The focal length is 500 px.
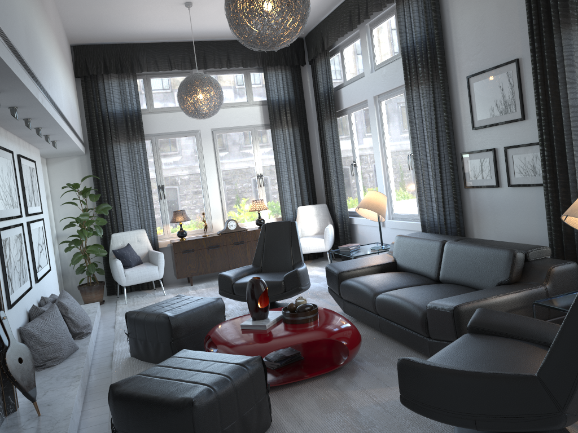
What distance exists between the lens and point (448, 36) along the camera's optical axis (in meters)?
4.50

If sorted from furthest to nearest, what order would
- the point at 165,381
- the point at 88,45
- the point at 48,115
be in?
the point at 88,45 → the point at 48,115 → the point at 165,381

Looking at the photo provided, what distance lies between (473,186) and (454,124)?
0.61 metres

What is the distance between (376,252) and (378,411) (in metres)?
2.50

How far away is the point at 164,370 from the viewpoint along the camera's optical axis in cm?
249

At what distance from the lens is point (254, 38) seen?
287 cm

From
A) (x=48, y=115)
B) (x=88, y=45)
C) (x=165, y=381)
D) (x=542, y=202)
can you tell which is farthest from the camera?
(x=88, y=45)

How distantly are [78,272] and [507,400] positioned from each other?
5370 millimetres

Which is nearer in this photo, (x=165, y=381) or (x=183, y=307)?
(x=165, y=381)

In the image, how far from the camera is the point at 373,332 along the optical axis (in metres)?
3.77

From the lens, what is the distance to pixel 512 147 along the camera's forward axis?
12.9 ft

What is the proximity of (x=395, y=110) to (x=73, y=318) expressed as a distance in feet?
12.7

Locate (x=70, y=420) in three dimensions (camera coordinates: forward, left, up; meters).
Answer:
(2.56, 1.12, -1.15)

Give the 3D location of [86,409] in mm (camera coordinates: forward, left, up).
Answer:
(3051, 1234, -1302)

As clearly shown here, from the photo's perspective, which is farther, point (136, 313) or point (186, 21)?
point (186, 21)

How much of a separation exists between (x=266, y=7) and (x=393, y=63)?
2977 mm

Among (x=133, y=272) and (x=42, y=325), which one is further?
(x=133, y=272)

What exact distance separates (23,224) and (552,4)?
4226mm

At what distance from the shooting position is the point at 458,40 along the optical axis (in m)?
4.37

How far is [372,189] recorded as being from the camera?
6373mm

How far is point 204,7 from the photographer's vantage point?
18.8 ft

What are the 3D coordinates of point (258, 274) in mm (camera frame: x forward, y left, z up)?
(4855, 293, -756)

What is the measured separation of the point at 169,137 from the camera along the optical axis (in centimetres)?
693
